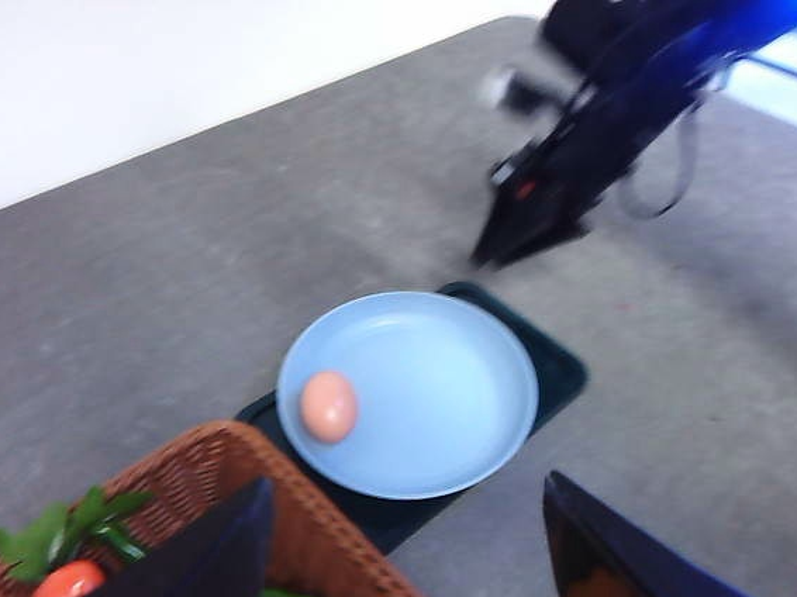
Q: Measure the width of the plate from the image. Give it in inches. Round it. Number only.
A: 8
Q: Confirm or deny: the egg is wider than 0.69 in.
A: Yep.
